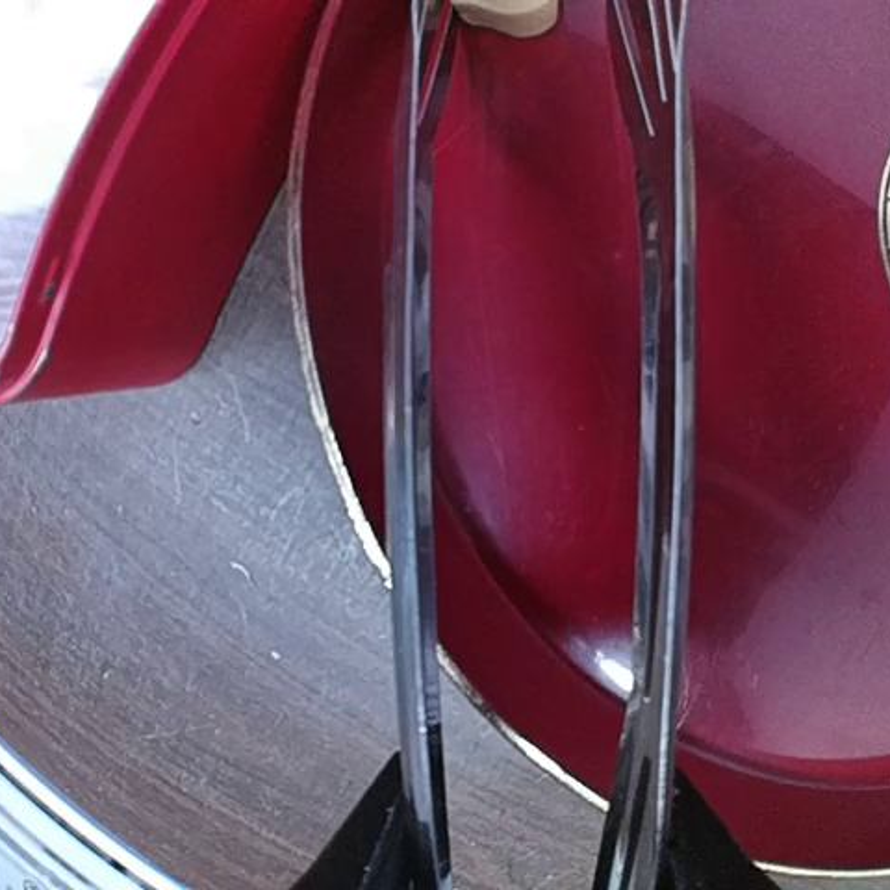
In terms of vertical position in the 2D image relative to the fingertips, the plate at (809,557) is further up.
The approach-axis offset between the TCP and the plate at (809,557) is 1.7in.
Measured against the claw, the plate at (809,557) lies right.
